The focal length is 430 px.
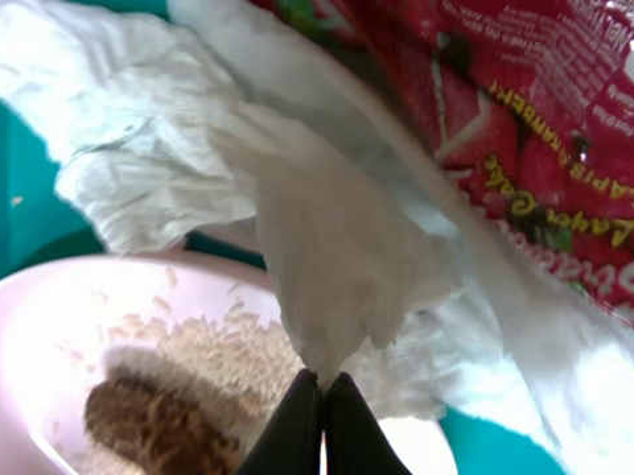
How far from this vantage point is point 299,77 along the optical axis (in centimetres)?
9.4

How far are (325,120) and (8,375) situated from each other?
0.527 ft

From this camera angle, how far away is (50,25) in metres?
0.083

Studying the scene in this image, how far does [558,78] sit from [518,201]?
25 mm

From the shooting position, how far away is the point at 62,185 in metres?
0.115

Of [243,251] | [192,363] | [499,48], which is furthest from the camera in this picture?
[192,363]

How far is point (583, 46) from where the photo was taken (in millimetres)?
82

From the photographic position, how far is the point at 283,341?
0.140 metres

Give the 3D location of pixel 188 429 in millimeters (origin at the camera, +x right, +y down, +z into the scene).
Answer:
(-44, 65, 146)

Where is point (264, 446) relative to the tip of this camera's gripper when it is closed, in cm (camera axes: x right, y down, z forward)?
(-0.8, -0.4, -3.4)

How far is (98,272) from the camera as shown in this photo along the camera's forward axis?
13.9 cm

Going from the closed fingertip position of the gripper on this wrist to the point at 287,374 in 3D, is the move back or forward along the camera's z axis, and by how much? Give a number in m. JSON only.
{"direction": "forward", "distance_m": 0.050}

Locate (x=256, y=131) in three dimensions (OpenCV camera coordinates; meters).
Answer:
(-0.014, -0.025, 0.101)

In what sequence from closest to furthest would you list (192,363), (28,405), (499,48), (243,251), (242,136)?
(499,48) < (242,136) < (243,251) < (192,363) < (28,405)

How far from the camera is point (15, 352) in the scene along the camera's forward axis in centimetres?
16.2

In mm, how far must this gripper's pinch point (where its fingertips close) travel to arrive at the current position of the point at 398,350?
37

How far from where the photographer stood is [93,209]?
11.3 centimetres

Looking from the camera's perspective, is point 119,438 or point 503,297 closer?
point 503,297

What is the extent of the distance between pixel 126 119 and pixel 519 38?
0.088 metres

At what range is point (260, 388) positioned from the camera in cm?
14.8

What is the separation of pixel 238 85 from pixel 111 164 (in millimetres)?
40

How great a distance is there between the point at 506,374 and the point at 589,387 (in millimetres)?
32

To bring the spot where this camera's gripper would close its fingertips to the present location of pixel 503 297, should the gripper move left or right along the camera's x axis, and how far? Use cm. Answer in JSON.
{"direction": "right", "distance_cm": 3.8}

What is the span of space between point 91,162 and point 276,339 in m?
0.075

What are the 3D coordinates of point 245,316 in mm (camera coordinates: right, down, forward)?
(-23, 25, 139)

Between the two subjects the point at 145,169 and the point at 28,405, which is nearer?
the point at 145,169

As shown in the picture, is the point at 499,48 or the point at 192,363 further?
the point at 192,363
